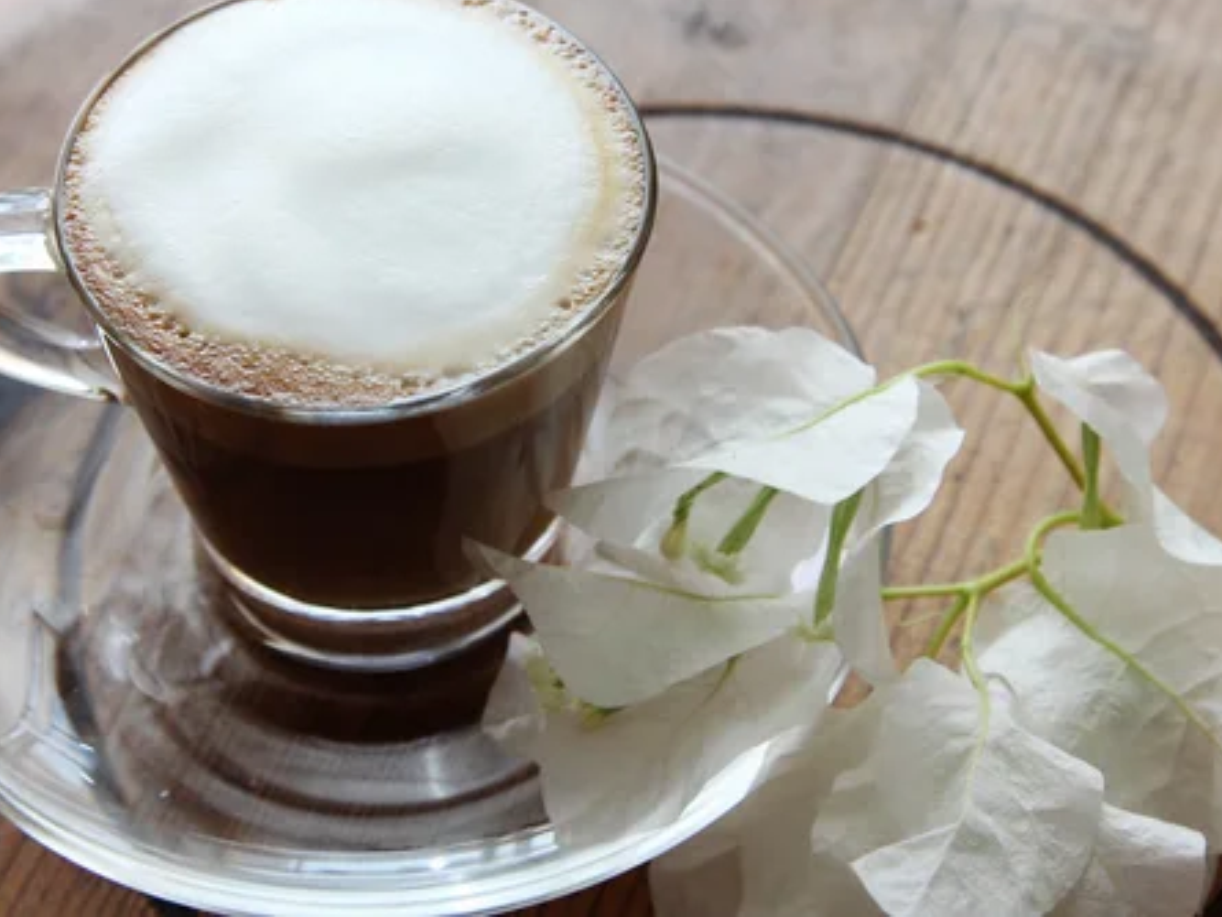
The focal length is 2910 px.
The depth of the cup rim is 36.5 centimetres.
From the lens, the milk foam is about 38.5 centimetres away.
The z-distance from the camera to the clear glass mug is 38.2 centimetres.
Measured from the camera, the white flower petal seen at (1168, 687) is 37.8 centimetres away.
